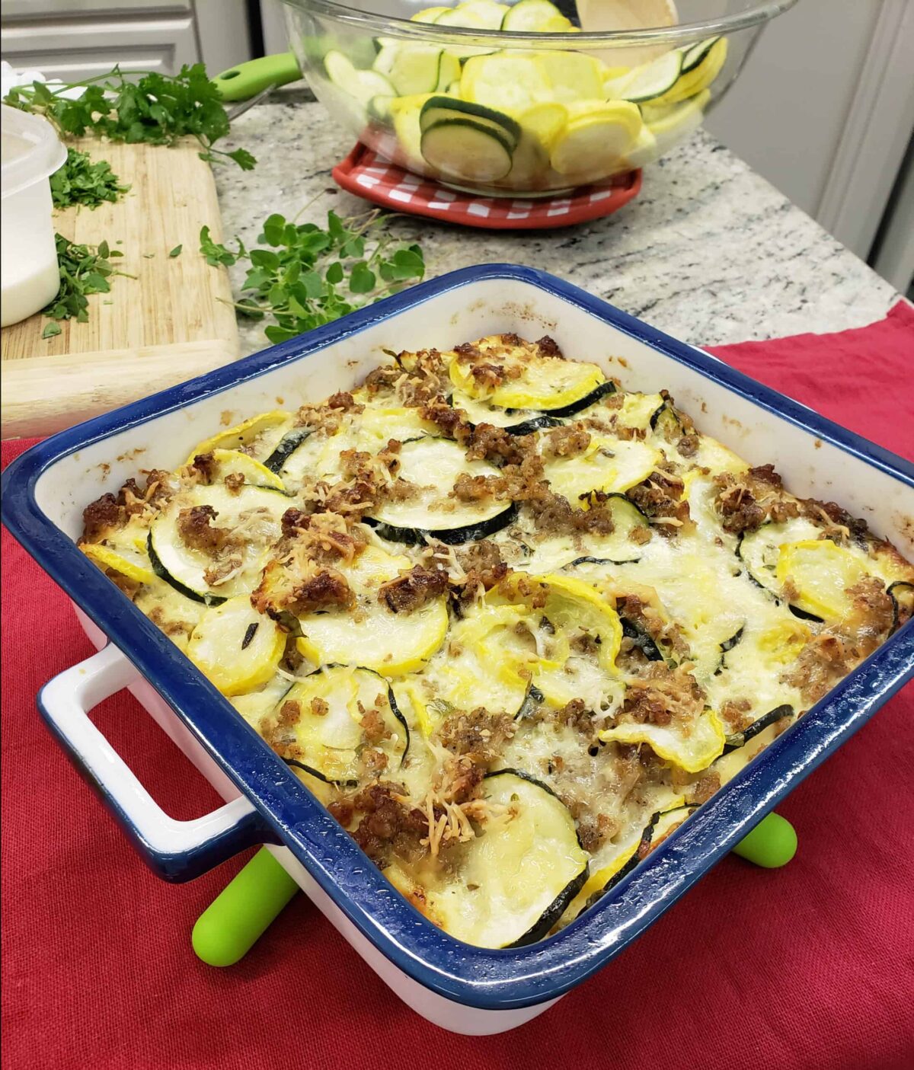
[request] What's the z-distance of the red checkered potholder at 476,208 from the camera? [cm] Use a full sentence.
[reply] The estimated depth of the red checkered potholder at 476,208 from the camera is 84cm.
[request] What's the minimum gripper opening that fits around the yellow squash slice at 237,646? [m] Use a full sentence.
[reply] The width across the yellow squash slice at 237,646 works out to 0.04m.
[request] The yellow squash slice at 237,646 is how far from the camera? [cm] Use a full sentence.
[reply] The yellow squash slice at 237,646 sits 55cm from the camera.
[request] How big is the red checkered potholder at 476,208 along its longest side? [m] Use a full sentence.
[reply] The estimated length of the red checkered potholder at 476,208 is 0.17m.
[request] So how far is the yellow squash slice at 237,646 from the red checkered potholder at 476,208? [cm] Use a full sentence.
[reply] The real-world distance between the yellow squash slice at 237,646 and the red checkered potholder at 476,208 is approximately 39cm.
